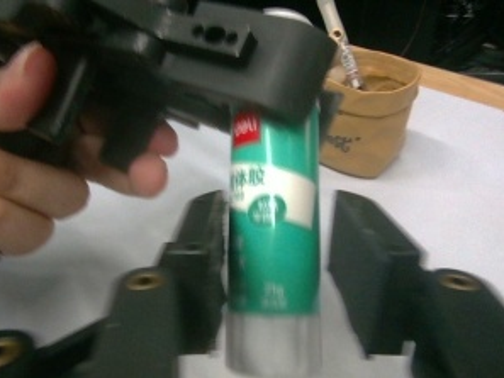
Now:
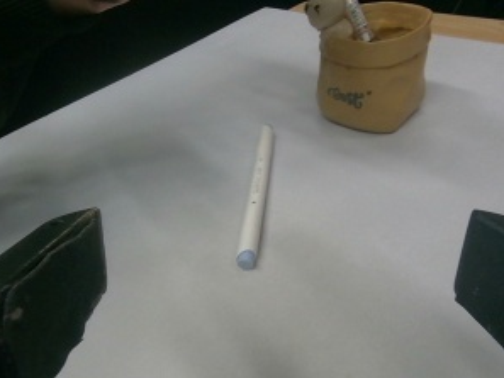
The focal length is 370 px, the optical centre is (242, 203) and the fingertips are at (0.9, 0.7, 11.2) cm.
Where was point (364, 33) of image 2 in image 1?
[353, 78]
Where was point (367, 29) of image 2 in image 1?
[357, 75]
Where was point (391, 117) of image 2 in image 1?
[374, 163]
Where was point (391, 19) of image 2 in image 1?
[379, 68]
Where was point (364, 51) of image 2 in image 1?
[357, 99]
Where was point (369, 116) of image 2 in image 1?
[354, 160]
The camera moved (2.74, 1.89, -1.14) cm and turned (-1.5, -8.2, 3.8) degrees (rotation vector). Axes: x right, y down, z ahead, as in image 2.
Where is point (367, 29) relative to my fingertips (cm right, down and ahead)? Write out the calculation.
In image 1: (357, 75)
Lens distortion: small
Corrected for the turn = (357, 75) rotated by (1.5, 8.2, -3.8) degrees = (410, 47)
Disparity in x = 410 - 367 = 43 px
Pixels from centre = 410 - 242 = 168 px
Depth = (focal length × move right - pixels from centre × move ahead) / disparity = (370 × 2.74 - 168 × (-1.14)) / 43 = (1013.8 - (-191.52)) / 43 = 1205.32 / 43 = 28.0 cm
Right of the camera = (x - centre x) × depth / focal length = (367 - 242) × 28.0 / 370 = 9.5 cm
Down from the camera = (y - centre y) × depth / focal length = (29 - 203) × 28.0 / 370 = -13.2 cm
Offset = (right, down, depth) - fingertips = (9.5, -13.2, 28.0) - (0.9, 0.7, 11.2) = (8.6, -13.9, 16.8) cm
Would the fingertips close on that exact spot? no
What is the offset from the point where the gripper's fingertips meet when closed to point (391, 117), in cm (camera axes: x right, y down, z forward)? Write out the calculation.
In image 1: (374, 163)
Lens distortion: small
Corrected for the turn = (374, 163) rotated by (1.5, 8.2, -3.8) degrees = (434, 139)
Disparity in x = 434 - 391 = 43 px
Pixels from centre = 434 - 242 = 192 px
Depth = (focal length × move right - pixels from centre × move ahead) / disparity = (370 × 2.74 - 192 × (-1.14)) / 43 = (1013.8 - (-218.88)) / 43 = 1232.68 / 43 = 28.7 cm
Right of the camera = (x - centre x) × depth / focal length = (391 - 242) × 28.7 / 370 = 11.6 cm
Down from the camera = (y - centre y) × depth / focal length = (117 - 203) × 28.7 / 370 = -6.7 cm
Offset = (right, down, depth) - fingertips = (11.6, -6.7, 28.7) - (0.9, 0.7, 11.2) = (10.7, -7.4, 17.5) cm
Would the fingertips close on that exact spot? no
